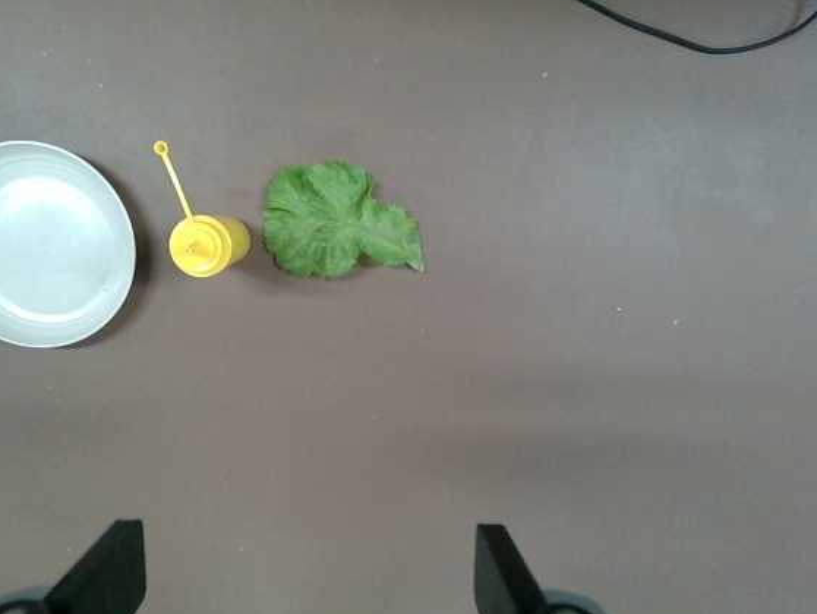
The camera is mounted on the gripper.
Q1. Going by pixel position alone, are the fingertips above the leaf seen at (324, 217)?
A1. No.

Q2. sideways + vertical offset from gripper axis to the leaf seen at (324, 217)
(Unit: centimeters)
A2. Move the gripper 1.3 centimeters to the left and 12.4 centimeters up.

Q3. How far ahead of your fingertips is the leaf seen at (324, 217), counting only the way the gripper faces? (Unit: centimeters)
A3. About 41.6 centimeters along the axis.

